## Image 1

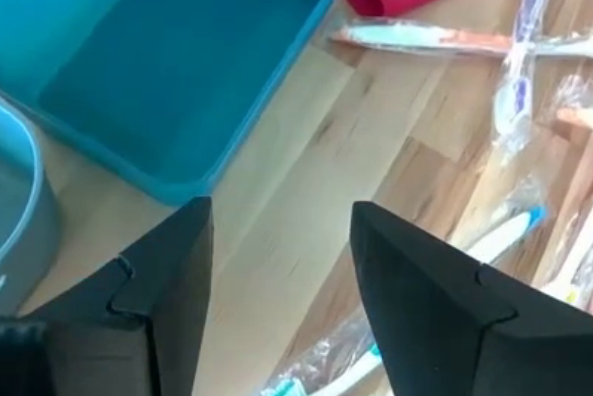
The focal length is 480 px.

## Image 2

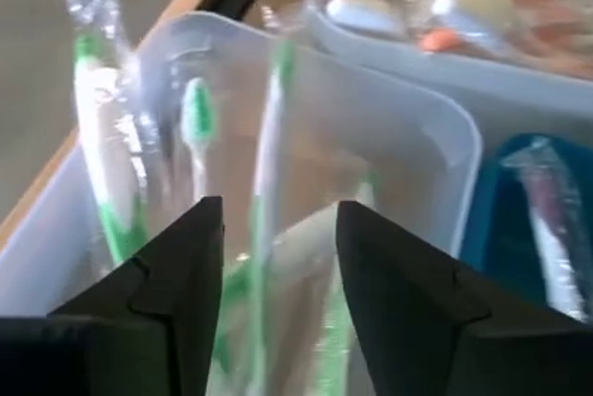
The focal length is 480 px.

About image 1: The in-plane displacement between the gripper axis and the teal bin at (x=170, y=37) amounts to 51 millimeters left and 18 millimeters up.
